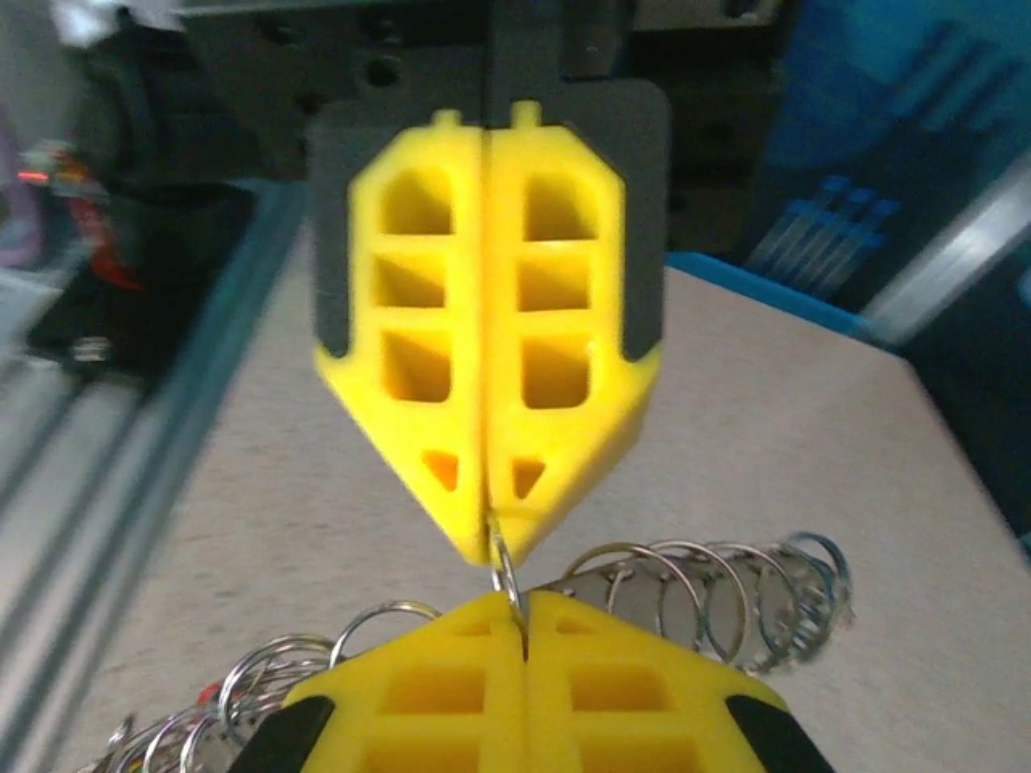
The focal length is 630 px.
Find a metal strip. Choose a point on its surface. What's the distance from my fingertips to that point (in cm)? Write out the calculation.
Where the fingertips would meet: at (527, 627), depth ≈ 9.3 cm
Metal strip: at (993, 226), depth ≈ 70.5 cm
Forward = object depth − fingertip depth = 70.5 − 9.3 = 61.2 cm
Right of the fingertips ≈ 53.6 cm
Down from the fingertips ≈ -22.3 cm
Total distance = √(forward² + right² + down²) = √(61.2² + 53.6² + (-22.3)²) = 84.4 cm
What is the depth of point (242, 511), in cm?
31.8
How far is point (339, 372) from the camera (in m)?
0.091
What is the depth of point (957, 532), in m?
0.572
